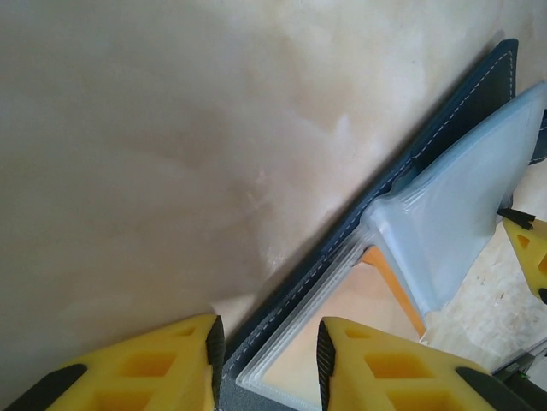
**please estimate depth for the surface at (x=479, y=36)
A rough figure will do. Reply in plain English.**
The distance between the lens and the surface at (x=479, y=36) is 113 millimeters.

**Camera distance of the surface at (x=154, y=383)? A rough figure will do. Reply in plain English.**
The estimated depth of the surface at (x=154, y=383) from the camera is 58 millimeters.

**Find which of the surface at (x=470, y=122) and the surface at (x=321, y=86) lies farther from the camera. Reply in plain English.**
Of the surface at (x=470, y=122) and the surface at (x=321, y=86), the camera is farther from the surface at (x=470, y=122).

**Identify the one closer to the camera: the surface at (x=58, y=89) or the surface at (x=367, y=238). Reply in plain English.**
In the comparison between the surface at (x=58, y=89) and the surface at (x=367, y=238), the closer to the camera is the surface at (x=58, y=89).

**How far is the surface at (x=354, y=183) from me, looking through this camera? A rough figure will do. Reply in plain English.**
The picture puts the surface at (x=354, y=183) at a depth of 105 millimeters.

